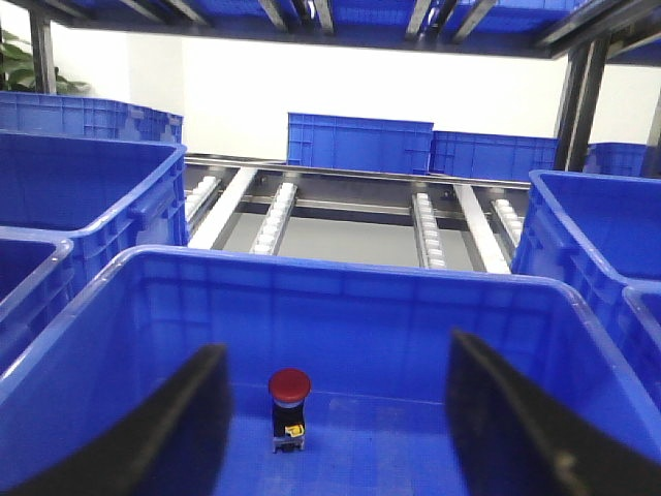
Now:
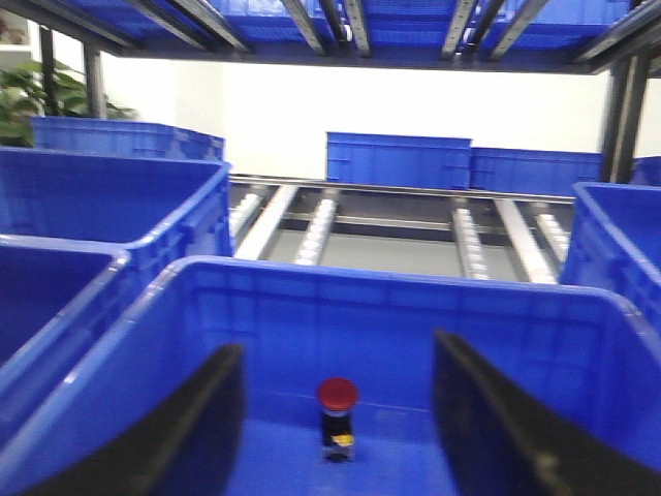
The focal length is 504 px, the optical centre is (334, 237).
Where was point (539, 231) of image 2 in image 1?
[495, 216]
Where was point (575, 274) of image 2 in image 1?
[527, 261]
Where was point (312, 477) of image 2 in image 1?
[265, 468]
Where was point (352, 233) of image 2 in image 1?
[312, 216]
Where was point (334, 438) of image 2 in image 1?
[286, 429]
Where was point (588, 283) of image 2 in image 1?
[538, 272]
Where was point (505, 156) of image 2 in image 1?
[466, 140]
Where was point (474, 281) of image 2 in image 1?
[428, 271]
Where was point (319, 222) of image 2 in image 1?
[279, 206]
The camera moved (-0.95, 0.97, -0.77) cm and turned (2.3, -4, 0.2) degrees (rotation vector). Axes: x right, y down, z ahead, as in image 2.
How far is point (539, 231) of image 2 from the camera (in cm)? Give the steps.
Same point in image 1: (495, 216)
Lens distortion: small
Corrected for the turn = (495, 216) rotated by (-2.3, 4, -0.2) degrees = (535, 235)
Disparity in x = 535 - 539 = -4 px, too small to triangulate
Depth by eye ~ 100.6 cm
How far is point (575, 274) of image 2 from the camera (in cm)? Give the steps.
Same point in image 1: (527, 261)
Lens distortion: small
Corrected for the turn = (527, 261) rotated by (-2.3, 4, -0.2) degrees = (569, 282)
Disparity in y = 282 - 274 = 8 px, too small to triangulate
Depth by eye ~ 72.1 cm
